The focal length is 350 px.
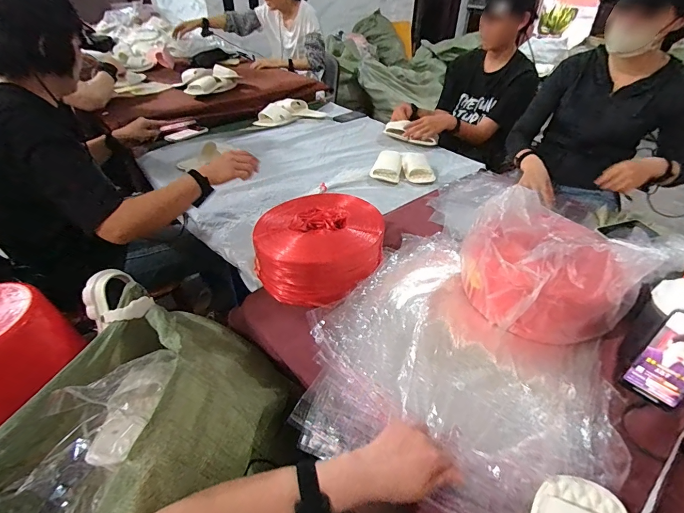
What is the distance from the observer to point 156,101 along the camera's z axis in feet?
5.14

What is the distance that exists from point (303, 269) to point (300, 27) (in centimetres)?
200.3

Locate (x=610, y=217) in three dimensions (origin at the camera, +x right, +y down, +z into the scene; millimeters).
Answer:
(787, -114, 1031)

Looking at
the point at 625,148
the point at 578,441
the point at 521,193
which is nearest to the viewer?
the point at 578,441

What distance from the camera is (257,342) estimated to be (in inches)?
28.84

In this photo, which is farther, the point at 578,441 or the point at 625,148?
the point at 625,148

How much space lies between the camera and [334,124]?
5.239 ft

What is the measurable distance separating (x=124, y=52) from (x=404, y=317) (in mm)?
2381

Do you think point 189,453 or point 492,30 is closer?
point 189,453

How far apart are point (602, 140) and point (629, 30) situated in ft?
1.02

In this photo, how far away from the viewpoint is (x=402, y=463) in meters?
0.41

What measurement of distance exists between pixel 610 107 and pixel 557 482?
1174 millimetres

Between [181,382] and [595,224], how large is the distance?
1.11 meters

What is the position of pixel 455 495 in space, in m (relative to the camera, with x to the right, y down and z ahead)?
(0.149, 0.315, 0.464)

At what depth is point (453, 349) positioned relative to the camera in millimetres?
619

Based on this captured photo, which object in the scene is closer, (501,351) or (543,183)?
(501,351)

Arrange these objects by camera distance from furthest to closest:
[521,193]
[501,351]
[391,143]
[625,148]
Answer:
[391,143] → [625,148] → [521,193] → [501,351]

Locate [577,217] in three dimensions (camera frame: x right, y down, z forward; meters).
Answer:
(0.696, -0.115, 1.041)

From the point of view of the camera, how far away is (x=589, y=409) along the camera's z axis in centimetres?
55.5

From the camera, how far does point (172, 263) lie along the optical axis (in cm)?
112.6

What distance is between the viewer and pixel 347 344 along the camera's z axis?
2.073 feet

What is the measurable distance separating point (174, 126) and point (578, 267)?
147.8 cm

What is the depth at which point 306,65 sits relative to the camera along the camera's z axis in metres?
2.22
